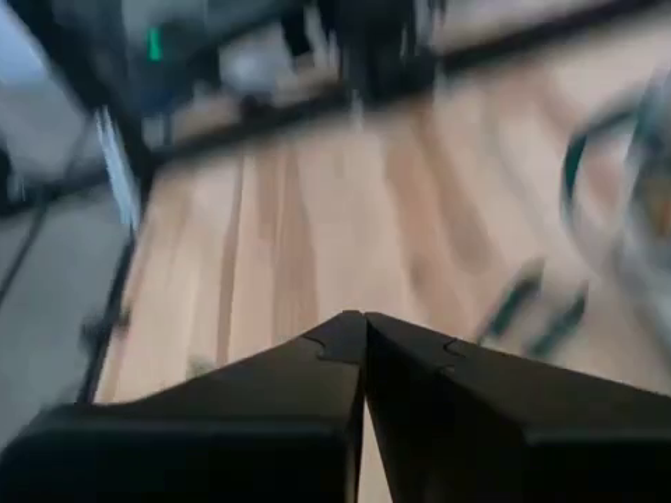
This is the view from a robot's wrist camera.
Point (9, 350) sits 1.76 m from the camera.
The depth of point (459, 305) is 0.38 m.
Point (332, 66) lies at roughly 0.68 m from the camera.
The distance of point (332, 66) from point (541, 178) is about 0.38 m.
